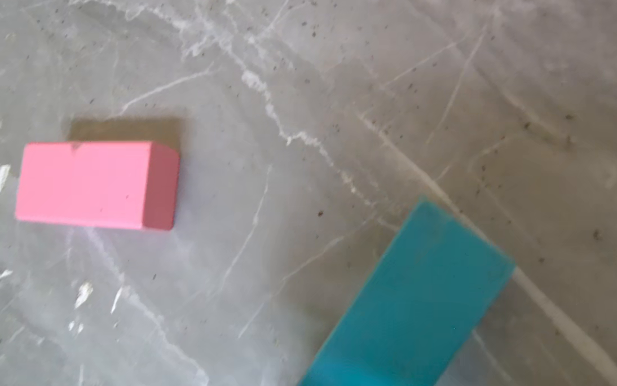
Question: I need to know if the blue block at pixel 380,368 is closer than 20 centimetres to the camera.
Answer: yes

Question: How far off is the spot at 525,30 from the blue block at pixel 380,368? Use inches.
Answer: 4.0 inches

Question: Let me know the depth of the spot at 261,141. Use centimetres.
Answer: 14.0 centimetres

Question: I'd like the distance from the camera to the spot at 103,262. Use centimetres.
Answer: 15.8 centimetres

